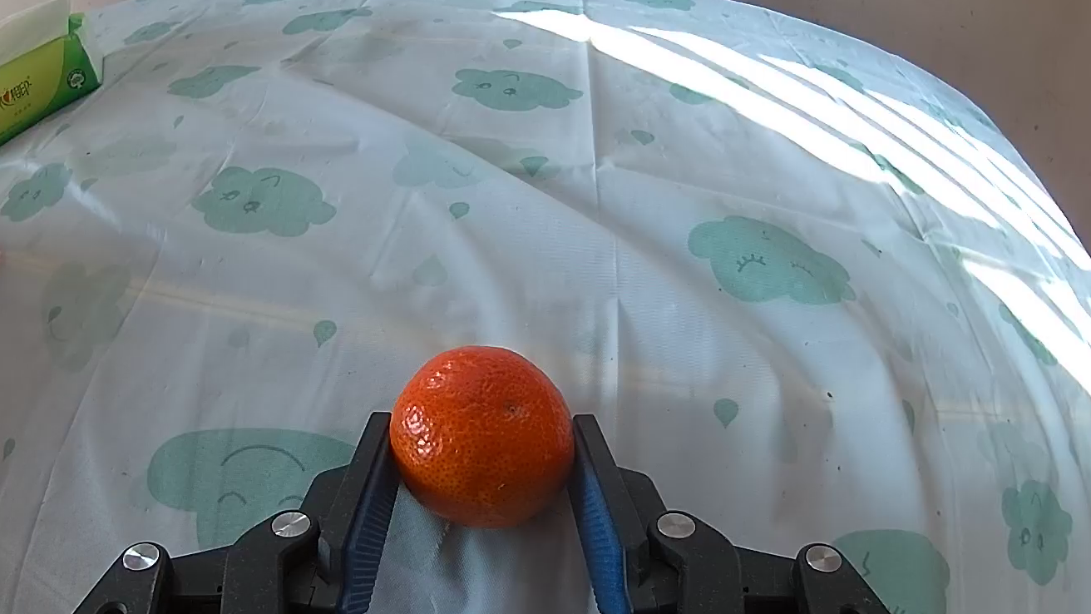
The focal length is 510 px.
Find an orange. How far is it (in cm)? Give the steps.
Position in the image: (478, 428)
Edges: (390, 436), (571, 436)
Apparent size = 571 − 390 = 181 px
Real size ≈ 3.8 cm
Depth = focal length × real size ÷ apparent size = 510 × 3.8 ÷ 181 = 10.7 cm
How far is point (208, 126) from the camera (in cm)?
23.0
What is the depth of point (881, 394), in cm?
12.6
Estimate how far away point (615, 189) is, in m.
0.19
